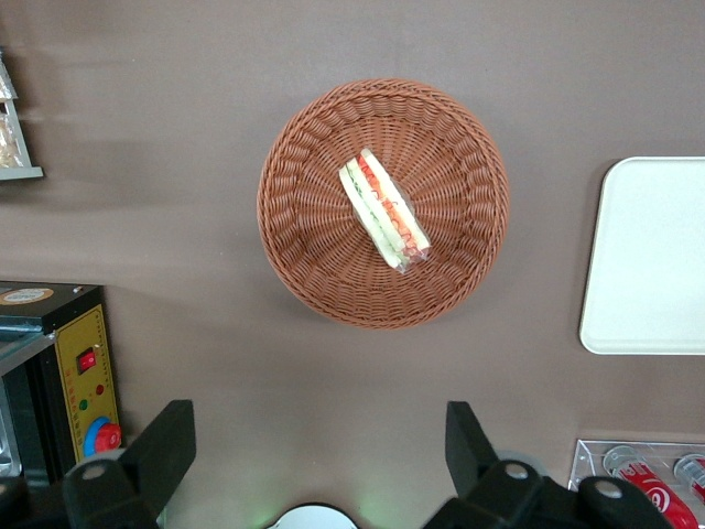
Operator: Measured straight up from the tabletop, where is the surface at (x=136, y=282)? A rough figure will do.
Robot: Its height is 0 millimetres.
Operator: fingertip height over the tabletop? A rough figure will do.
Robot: The drop is 409 millimetres.
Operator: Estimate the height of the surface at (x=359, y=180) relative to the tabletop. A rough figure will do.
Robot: It's 55 millimetres up.
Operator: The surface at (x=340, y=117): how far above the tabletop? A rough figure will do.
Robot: Its height is 30 millimetres.
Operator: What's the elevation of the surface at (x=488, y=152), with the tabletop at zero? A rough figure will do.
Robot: It's 61 millimetres up.
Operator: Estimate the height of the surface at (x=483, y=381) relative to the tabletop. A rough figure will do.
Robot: It's 0 millimetres up.
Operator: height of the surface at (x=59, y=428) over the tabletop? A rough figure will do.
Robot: It's 126 millimetres up.
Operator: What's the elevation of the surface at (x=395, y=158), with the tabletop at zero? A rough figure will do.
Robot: Its height is 18 millimetres.
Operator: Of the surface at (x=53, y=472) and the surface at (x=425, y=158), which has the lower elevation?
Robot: The surface at (x=425, y=158) is lower.
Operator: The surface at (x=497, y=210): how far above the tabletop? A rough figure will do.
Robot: Its height is 59 millimetres.
